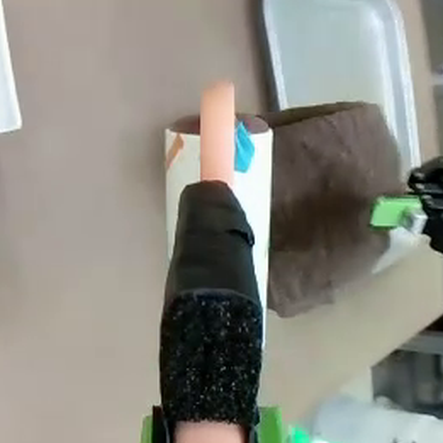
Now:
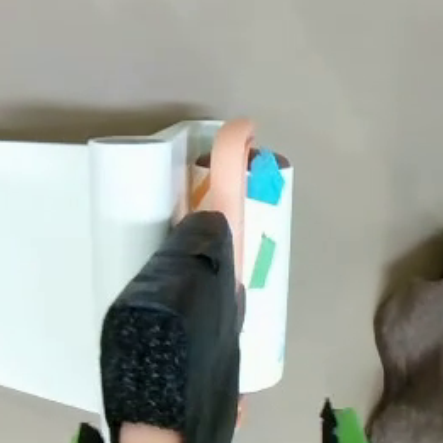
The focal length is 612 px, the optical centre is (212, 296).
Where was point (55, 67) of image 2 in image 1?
out of view
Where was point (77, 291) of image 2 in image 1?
out of view
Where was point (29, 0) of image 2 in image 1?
out of view
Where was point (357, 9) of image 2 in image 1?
out of view
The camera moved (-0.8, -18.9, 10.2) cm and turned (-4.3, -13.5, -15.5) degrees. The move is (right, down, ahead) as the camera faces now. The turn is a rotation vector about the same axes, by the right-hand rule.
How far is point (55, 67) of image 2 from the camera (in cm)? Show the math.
In image 1: out of view, so can't triangulate
Depth ≈ 24.5 cm
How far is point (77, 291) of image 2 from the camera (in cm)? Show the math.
In image 1: out of view, so can't triangulate
Depth ≈ 21.5 cm
